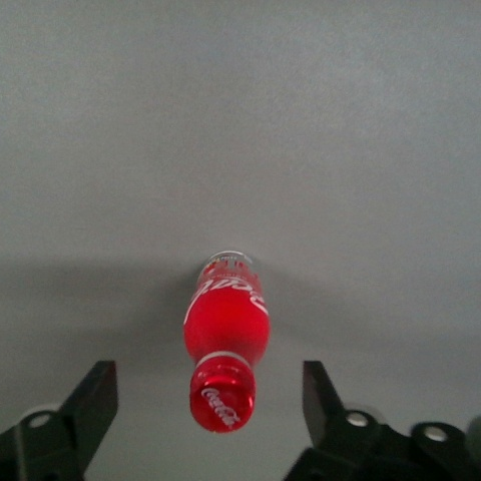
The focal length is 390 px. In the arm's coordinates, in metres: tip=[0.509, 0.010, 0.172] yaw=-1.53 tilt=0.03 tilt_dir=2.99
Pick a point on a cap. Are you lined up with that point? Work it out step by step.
Cap: at (221, 397)
Where the gripper would land: (211, 326)
Offset right in the image ≈ 0.006 m
Offset up in the image ≈ -0.016 m
Image right, in the arm's axes = (cos(yaw), sin(yaw)) = (cos(-1.53), sin(-1.53)) = (0.041, -0.999)
Image up, in the arm's axes = (-sin(yaw), cos(yaw)) = (0.999, 0.041)
Move = offset right × image right + offset up × image up = 0.006 × (0.041, -0.999) + (-0.016) × (0.999, 0.041) = (-0.016, -0.007) m
Target = tip + move = (0.509, 0.010) + (-0.016, -0.007) = (0.493, 0.003) m
Distance to move = √((-0.016)² + (-0.007)²) = 0.017 m
Lined up (within 0.02 m)? 0.017 < 0.02, so yes
